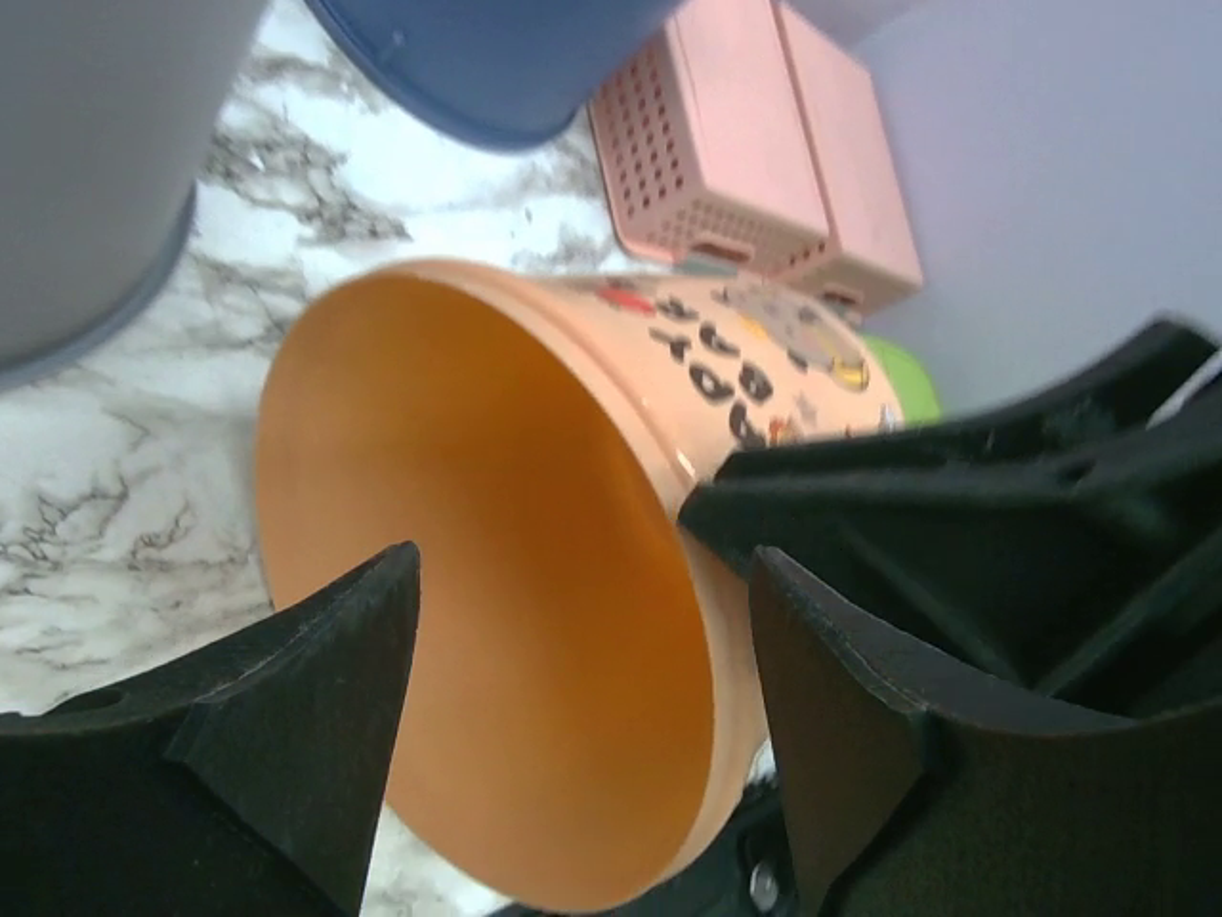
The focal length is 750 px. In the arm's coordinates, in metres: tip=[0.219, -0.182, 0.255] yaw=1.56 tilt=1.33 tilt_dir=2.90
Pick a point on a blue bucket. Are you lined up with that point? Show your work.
Blue bucket: at (493, 71)
Where the gripper would land if lowered vertically: (198, 662)
Gap right in the image: about 0.083 m
Gap up in the image: about 0.354 m
Image right, in the arm's axes = (cos(yaw), sin(yaw)) = (cos(1.56), sin(1.56)) = (0.011, 1.000)
Image up, in the arm's axes = (-sin(yaw), cos(yaw)) = (-1.000, 0.011)
Move = gap right * image right + gap up * image up = 0.083 * (0.011, 1.000) + 0.354 * (-1.000, 0.011) = (-0.353, 0.087) m
Goal = tip + move = (0.219, -0.182) + (-0.353, 0.087) = (-0.134, -0.095) m
Length of the move = sqrt((-0.353)^2 + 0.087^2) = 0.364 m
Lined up (within 0.02 m)? 0.364 >= 0.02, so no
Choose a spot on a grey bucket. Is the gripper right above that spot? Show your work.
Grey bucket: at (111, 85)
Where the gripper would land if lowered vertically: (198, 662)
Gap right in the image: about -0.091 m
Gap up in the image: about 0.115 m
Image right, in the arm's axes = (cos(yaw), sin(yaw)) = (cos(1.56), sin(1.56)) = (0.011, 1.000)
Image up, in the arm's axes = (-sin(yaw), cos(yaw)) = (-1.000, 0.011)
Move = gap right * image right + gap up * image up = -0.091 * (0.011, 1.000) + 0.115 * (-1.000, 0.011) = (-0.116, -0.090) m
Goal = tip + move = (0.219, -0.182) + (-0.116, -0.090) = (0.103, -0.272) m
Length of the move = sqrt((-0.116)^2 + (-0.090)^2) = 0.147 m
Lined up (within 0.02 m)? 0.147 >= 0.02, so no
